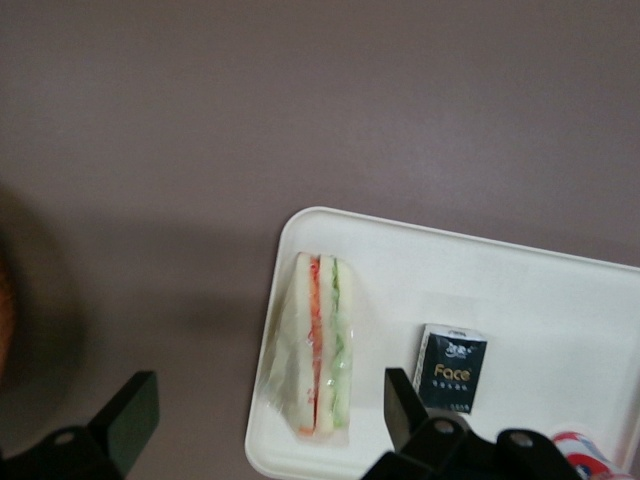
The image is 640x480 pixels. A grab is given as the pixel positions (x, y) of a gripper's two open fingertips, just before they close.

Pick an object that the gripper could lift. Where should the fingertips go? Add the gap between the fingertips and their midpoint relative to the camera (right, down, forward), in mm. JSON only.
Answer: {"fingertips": [[267, 359], [369, 348]], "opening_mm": 84, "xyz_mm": [-3, 89, 319]}

